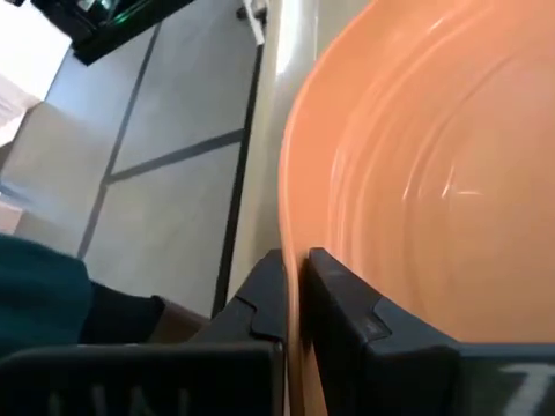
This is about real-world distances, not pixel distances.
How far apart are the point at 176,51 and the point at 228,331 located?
2690 mm

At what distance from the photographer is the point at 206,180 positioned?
172.8 centimetres

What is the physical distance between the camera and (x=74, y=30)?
1.381ft

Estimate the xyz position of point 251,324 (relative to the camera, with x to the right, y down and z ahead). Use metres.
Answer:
(-0.004, 0.020, 0.064)

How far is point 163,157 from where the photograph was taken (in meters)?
2.01

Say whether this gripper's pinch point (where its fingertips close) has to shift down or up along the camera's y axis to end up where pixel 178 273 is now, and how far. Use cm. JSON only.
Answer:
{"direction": "down", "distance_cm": 25.8}

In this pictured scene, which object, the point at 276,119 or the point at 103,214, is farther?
the point at 103,214

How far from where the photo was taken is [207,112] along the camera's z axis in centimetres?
194.8

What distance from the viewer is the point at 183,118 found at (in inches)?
81.12

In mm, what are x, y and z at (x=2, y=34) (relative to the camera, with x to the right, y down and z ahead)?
(-2531, -1603, 3363)

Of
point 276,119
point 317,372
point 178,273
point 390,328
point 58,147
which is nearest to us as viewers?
point 390,328

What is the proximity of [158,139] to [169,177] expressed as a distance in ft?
1.09

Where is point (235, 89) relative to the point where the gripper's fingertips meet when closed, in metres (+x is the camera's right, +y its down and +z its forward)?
(-0.222, -0.616, 1.778)

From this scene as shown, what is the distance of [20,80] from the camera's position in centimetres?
355.8

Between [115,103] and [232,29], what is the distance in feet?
3.52

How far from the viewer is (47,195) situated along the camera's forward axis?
8.737ft

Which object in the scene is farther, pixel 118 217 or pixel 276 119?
pixel 118 217

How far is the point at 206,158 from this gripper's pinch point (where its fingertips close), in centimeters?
174.0

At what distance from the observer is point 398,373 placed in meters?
0.05

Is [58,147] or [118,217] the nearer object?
[118,217]

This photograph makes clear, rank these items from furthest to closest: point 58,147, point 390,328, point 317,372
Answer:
point 58,147 > point 317,372 > point 390,328

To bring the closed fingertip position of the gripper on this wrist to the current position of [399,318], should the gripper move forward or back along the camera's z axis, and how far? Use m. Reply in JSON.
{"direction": "back", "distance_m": 0.042}

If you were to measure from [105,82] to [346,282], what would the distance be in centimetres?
328.9

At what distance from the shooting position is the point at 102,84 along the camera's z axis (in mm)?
2911

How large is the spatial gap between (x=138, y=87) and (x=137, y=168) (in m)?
0.75

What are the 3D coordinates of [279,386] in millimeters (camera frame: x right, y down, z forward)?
(0, 17, 35)

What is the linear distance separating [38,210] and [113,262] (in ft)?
3.97
